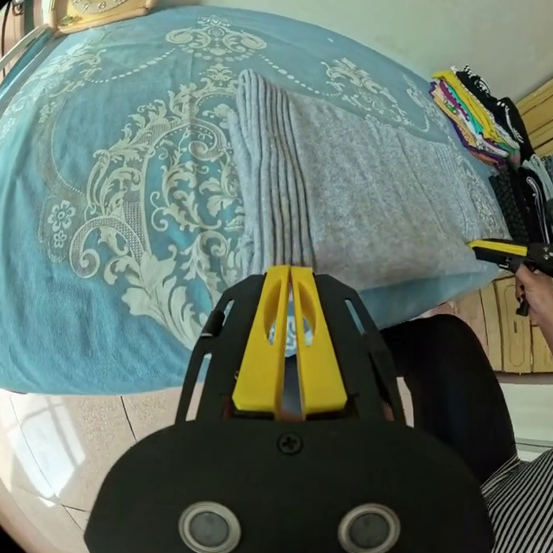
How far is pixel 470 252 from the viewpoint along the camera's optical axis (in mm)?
273

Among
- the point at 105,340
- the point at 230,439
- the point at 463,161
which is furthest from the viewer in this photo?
the point at 463,161

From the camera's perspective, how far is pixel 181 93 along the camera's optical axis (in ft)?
0.768

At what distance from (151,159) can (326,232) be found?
0.679 feet

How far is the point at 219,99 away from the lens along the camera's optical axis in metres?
0.251

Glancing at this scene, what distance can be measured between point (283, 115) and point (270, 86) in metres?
0.047

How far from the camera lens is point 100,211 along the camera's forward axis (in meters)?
0.176

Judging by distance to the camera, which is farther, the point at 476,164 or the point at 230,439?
the point at 476,164

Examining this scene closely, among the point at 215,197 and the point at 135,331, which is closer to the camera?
the point at 135,331

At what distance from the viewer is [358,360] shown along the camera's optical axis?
0.234ft

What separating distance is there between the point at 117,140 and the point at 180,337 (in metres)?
0.240

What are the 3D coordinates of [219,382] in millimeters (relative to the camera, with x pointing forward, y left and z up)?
(67, 19, -35)

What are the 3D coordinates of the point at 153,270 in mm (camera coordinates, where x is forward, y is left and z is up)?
(182, 111, 5)

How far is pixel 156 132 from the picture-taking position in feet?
0.698

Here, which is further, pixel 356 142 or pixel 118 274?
pixel 356 142

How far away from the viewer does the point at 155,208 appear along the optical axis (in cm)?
19.5

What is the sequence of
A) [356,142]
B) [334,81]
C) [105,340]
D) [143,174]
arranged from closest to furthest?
[105,340] < [143,174] < [356,142] < [334,81]

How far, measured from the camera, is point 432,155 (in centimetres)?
33.3

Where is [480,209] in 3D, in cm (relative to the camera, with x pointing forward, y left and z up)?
(42.5, -55.6, 18.4)

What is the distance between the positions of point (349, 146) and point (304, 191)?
0.130m

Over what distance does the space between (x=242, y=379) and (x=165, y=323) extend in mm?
136

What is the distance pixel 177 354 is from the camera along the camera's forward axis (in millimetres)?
173

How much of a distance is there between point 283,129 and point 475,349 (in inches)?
16.07
